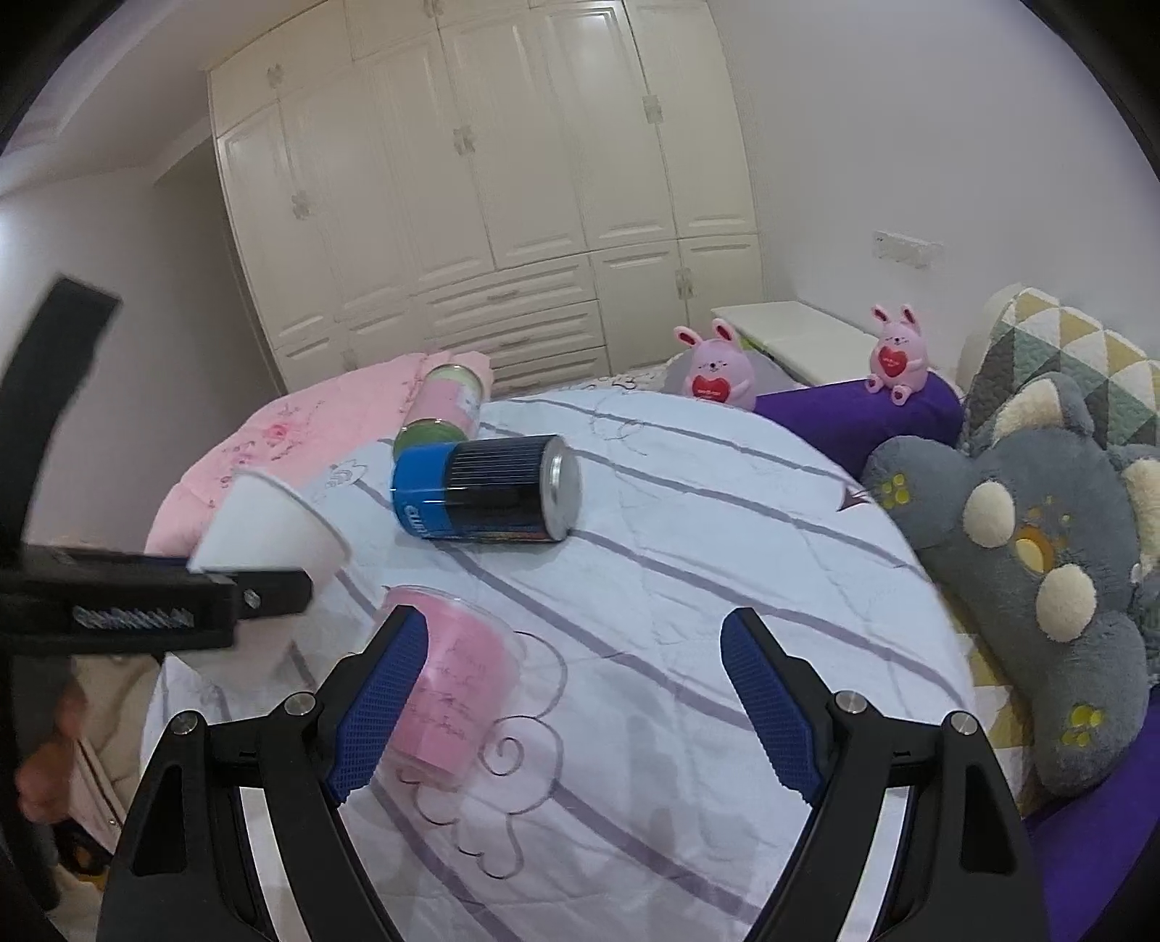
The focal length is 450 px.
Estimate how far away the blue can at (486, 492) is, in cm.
27.2
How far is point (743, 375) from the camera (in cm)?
57.8
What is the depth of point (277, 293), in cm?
162.0
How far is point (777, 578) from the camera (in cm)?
21.1
